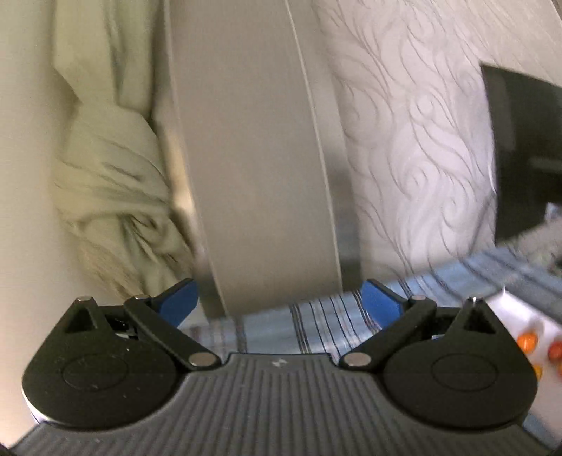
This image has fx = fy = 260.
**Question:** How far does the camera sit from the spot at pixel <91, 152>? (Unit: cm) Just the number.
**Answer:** 36.2

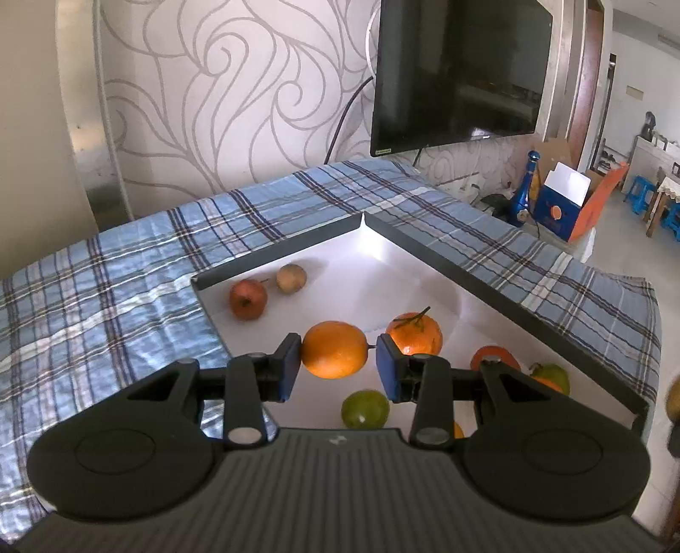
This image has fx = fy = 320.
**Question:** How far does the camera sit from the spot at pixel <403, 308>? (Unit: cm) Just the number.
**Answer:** 25.7

